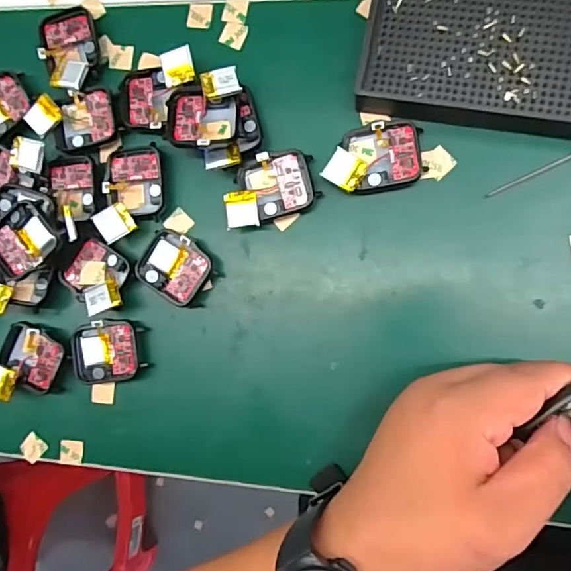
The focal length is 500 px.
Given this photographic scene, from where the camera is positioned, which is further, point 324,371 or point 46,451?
point 46,451

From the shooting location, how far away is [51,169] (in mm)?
328

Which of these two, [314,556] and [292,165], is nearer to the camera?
[314,556]

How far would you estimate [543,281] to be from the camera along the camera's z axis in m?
0.272

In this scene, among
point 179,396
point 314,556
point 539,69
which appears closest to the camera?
point 314,556

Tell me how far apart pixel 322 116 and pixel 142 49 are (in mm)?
127

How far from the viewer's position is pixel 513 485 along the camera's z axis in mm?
200

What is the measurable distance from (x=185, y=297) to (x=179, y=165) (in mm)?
81

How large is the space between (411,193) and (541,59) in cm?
9.7

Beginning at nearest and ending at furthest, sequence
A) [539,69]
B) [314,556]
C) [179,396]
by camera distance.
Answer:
[314,556] → [539,69] → [179,396]

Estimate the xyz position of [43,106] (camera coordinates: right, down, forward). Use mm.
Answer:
(-153, -113, 323)

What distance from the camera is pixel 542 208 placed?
27.4 cm

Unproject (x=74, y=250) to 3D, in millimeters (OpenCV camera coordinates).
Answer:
(-133, -22, 320)

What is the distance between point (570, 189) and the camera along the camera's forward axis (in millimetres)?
270

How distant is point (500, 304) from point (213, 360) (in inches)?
6.80

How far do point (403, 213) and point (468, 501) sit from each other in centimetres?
15.9

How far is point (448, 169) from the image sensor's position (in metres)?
0.284

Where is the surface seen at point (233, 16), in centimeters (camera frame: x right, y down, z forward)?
(-3.2, -16.9, 31.6)

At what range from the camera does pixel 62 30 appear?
330 mm

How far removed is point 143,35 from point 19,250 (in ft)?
0.520

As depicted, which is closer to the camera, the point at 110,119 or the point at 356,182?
the point at 356,182

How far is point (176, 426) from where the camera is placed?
0.310 metres

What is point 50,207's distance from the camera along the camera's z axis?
0.314 m
